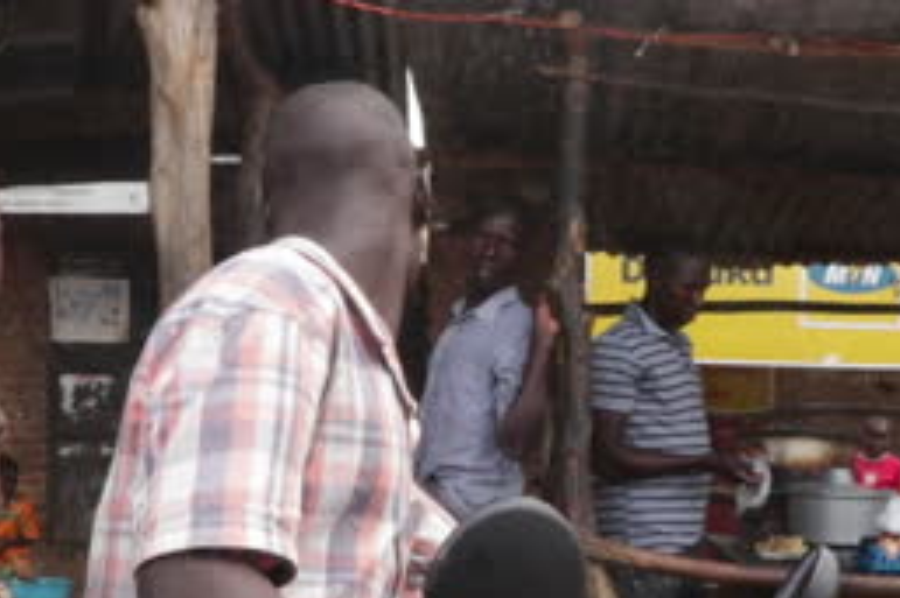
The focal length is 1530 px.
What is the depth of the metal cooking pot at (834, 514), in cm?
501.6
